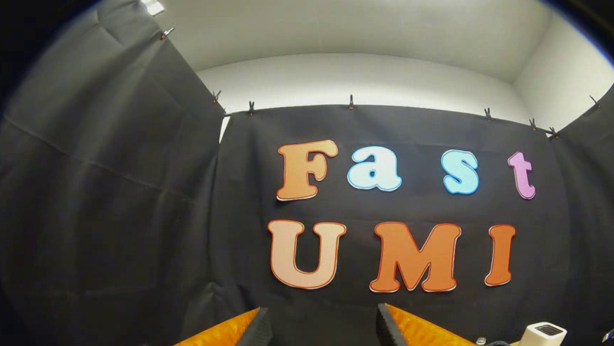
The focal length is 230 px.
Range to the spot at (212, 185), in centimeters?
About 110.0cm.
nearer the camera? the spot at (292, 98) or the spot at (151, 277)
The spot at (151, 277).
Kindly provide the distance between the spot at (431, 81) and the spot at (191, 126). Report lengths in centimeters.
About 307.3cm.
